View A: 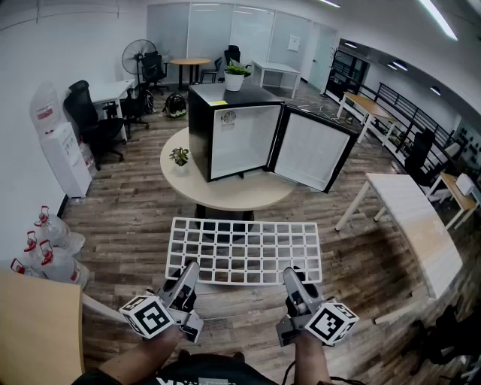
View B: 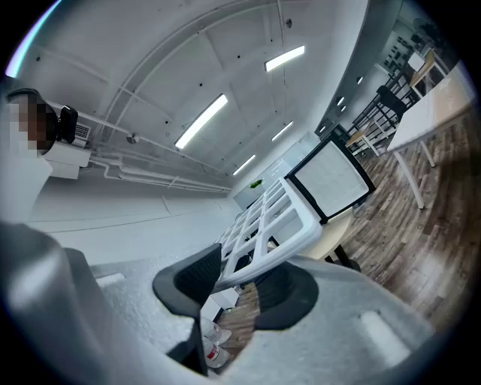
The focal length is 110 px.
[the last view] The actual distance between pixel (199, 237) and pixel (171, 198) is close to 4.1 feet.
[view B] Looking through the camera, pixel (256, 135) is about 15.8 feet away.
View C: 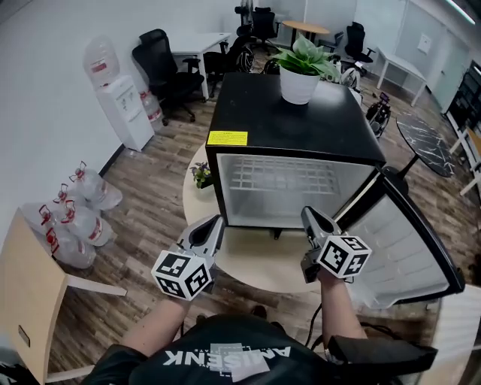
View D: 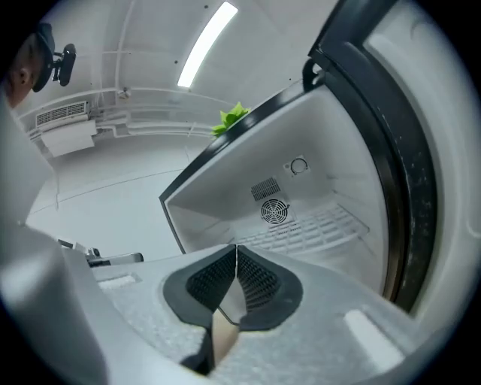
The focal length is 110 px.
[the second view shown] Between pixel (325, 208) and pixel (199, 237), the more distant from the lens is pixel (199, 237).
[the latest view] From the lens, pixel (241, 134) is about 0.5 feet away.
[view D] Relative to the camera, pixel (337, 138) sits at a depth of 0.4 feet.
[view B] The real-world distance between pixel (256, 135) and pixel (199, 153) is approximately 9.1 feet.
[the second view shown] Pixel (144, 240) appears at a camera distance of 4.9 feet.
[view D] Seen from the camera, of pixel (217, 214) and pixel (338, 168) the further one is pixel (217, 214).
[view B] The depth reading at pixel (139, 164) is 6.8 feet.
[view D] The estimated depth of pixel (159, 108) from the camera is 5.3 feet.
